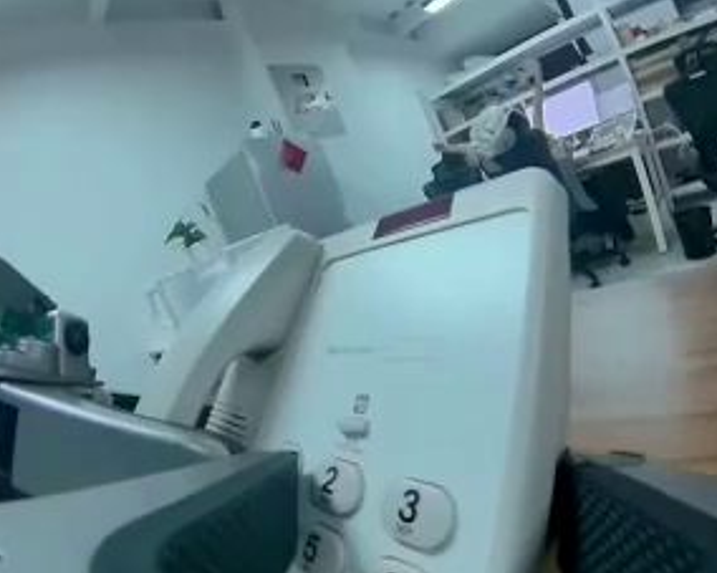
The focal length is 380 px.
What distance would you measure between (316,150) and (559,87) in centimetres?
225.6

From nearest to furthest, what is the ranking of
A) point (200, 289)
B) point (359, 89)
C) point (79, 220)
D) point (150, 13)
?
point (200, 289)
point (79, 220)
point (150, 13)
point (359, 89)

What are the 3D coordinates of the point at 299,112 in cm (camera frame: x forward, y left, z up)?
(249.1, 43.4, 118.9)

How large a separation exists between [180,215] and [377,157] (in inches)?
61.63

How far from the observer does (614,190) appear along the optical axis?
1.792m

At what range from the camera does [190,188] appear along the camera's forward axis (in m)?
2.174

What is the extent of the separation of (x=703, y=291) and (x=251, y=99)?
280.0 cm

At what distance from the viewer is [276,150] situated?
1.907m

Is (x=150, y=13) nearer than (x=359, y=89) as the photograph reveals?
Yes

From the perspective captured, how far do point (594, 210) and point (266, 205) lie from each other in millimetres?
1795

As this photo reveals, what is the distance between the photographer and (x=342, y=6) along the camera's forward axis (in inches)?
120.91

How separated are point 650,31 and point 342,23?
2643 millimetres

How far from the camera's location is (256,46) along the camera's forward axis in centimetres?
232.4

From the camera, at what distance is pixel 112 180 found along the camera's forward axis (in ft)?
6.241

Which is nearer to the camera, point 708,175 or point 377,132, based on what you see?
point 708,175

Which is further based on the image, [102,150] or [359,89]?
[359,89]

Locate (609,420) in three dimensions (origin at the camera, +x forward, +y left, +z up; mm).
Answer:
(209, -161, -91)

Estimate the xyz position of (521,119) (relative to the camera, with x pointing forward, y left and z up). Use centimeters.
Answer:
(182.0, -86.3, 91.1)

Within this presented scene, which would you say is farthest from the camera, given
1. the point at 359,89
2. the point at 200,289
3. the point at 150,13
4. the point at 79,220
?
the point at 359,89

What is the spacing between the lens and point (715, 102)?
1221 mm

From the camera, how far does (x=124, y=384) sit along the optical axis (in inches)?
71.67

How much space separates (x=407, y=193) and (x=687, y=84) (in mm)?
2215

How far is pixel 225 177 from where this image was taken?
2.005 meters
